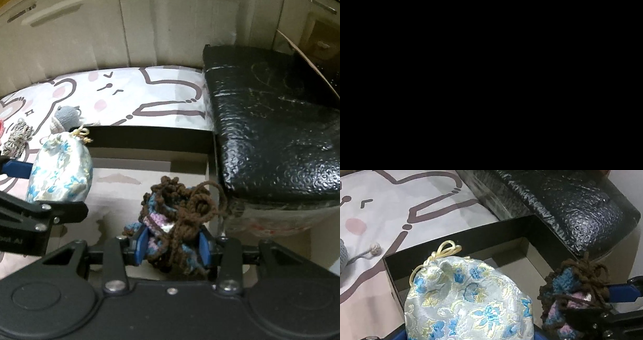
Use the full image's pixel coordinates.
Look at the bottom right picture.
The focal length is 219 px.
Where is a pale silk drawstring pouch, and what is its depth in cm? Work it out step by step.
Location: (469, 321)
Opposite edges: (404, 313), (531, 313)
Apparent span = 531 - 404 = 127 px
Real span ≈ 7.7 cm
Depth = focal length · real span / apparent span = 219 · 7.7 / 127 = 13.3 cm
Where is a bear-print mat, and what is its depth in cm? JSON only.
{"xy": [423, 187], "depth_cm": 35.8}
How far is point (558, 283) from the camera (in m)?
0.20
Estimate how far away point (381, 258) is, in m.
0.27
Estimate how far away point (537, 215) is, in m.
0.27
